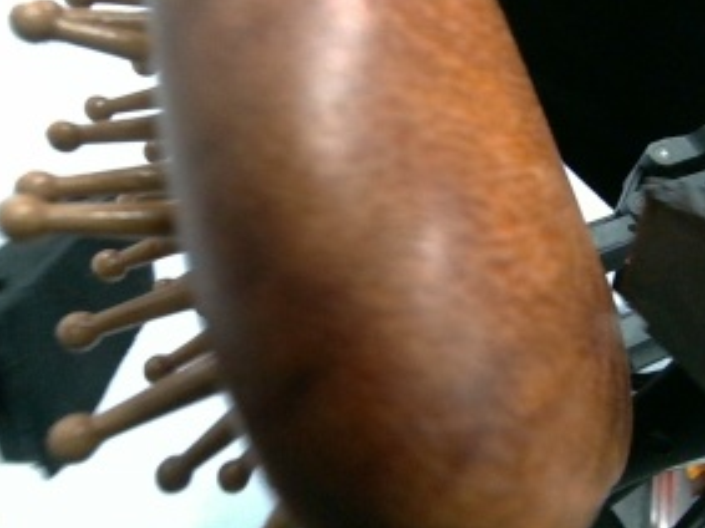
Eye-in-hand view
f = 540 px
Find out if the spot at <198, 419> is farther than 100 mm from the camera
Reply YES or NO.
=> YES
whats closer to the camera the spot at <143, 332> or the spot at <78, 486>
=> The spot at <78, 486> is in front.
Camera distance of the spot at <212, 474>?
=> 204 mm, roughly.
